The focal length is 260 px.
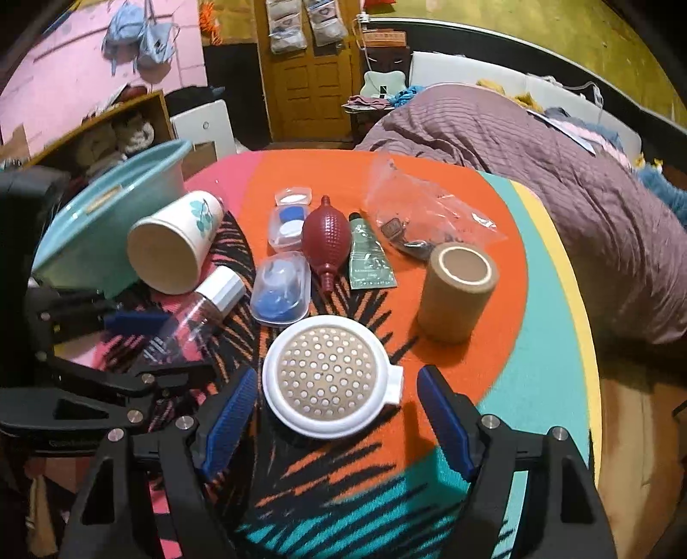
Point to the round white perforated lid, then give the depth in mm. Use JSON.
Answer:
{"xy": [331, 376], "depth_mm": 121}

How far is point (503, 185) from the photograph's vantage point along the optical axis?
307mm

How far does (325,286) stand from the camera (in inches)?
7.09

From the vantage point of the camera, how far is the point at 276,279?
182mm

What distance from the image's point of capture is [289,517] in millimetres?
95

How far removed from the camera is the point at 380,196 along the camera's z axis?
20.5 centimetres

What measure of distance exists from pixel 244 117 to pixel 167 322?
8.595 feet

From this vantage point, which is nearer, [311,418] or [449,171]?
[311,418]

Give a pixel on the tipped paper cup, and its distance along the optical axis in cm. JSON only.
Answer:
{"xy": [176, 245], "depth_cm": 17.1}

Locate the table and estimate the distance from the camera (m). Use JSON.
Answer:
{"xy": [493, 309], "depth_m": 0.169}

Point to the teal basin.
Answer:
(107, 215)

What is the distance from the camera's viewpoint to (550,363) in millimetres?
134

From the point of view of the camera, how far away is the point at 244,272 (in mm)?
211

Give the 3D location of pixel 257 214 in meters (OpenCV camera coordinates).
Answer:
(-0.090, -0.092, 0.275)

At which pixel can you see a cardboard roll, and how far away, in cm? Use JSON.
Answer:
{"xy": [455, 292], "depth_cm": 12.3}

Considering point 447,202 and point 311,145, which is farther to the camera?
point 311,145

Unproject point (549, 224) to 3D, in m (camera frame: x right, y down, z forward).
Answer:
(0.264, -0.091, 0.242)

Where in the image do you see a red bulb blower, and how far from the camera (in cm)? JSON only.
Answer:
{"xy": [326, 237], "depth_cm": 18.7}

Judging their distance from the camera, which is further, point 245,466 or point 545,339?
point 545,339

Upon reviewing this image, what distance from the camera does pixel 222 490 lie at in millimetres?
103

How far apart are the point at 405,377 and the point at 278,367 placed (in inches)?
2.82

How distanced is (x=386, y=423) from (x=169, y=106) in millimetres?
1581

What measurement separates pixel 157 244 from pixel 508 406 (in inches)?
10.53
